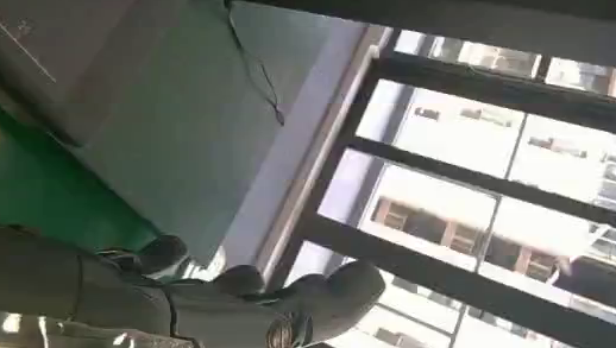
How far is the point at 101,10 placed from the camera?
0.32 meters

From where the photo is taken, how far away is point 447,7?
0.982 feet

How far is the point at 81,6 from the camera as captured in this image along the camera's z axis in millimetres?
300

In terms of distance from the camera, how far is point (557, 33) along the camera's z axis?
0.29 meters

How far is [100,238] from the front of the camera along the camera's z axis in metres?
0.45
